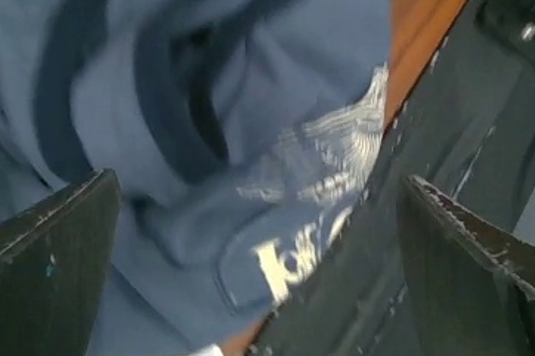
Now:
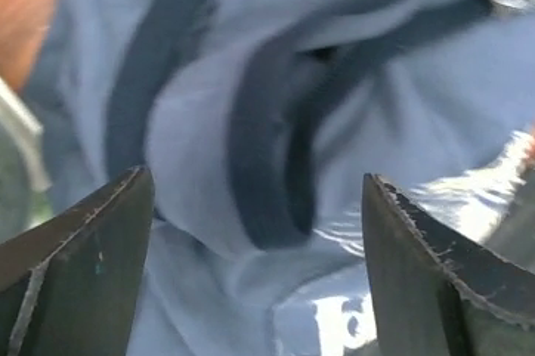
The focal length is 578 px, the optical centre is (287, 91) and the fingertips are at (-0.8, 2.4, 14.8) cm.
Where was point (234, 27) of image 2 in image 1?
[123, 23]
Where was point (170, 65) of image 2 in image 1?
[78, 67]
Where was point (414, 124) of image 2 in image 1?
[288, 76]
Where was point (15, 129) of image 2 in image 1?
out of view
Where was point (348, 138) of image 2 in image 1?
[238, 97]
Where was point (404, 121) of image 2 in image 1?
[280, 75]
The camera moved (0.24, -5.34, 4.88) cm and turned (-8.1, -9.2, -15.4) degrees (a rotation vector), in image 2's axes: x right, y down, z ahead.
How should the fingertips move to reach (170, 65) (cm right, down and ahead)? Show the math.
In image 1: (78, 67)
Lens distortion: small
Without the rotation = (78, 67) rotated by (8.1, 9.2, 15.4) degrees = (198, -54)
Parallax in y = -54 − 65 = -119 px
Pixels from centre = -54 − 91 = -145 px
Depth = (focal length × move down − pixels from centre × move ahead) / parallax = (578 × (-5.34) − (-145) × 4.88) / (-119) = (-3086.52 − (-707.6)) / (-119) = -2378.92 / (-119) = 20.0 cm
Right of the camera = (x − centre x) × depth / focal length = (170 − 287) × 20.0 / 578 = -4.0 cm
Down from the camera = (y − centre y) × depth / focal length = (65 − 91) × 20.0 / 578 = -0.9 cm
Offset = (right, down, depth) − fingertips = (-4.0, -0.9, 20.0) − (-0.8, 2.4, 14.8) = (-3.2, -3.3, 5.2) cm
Between the fingers? no
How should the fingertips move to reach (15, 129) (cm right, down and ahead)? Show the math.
In image 1: out of view, so can't triangulate
Depth by eye ≈ 23.8 cm
Right of the camera = (x − centre x) × depth / focal length = (15 − 287) × 23.8 / 578 = -11.2 cm
Down from the camera = (y − centre y) × depth / focal length = (129 − 91) × 23.8 / 578 = 1.6 cm
Offset = (right, down, depth) − fingertips = (-11.2, 1.6, 23.8) − (-0.8, 2.4, 14.8) = (-10.4, -0.8, 9.0) cm
Between the fingers? no
